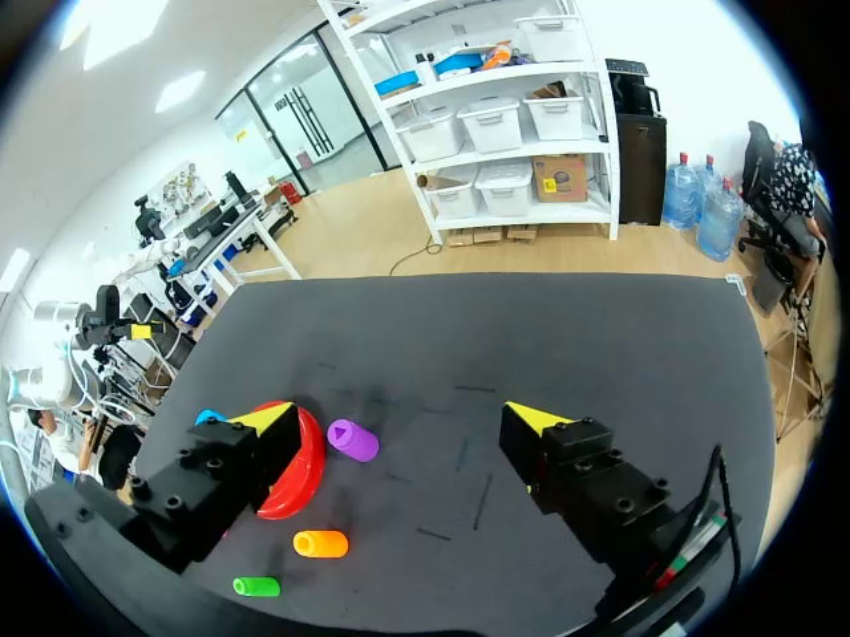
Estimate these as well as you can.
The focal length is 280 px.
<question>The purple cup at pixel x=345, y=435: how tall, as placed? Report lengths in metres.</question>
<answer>Approx. 0.052 metres.</answer>
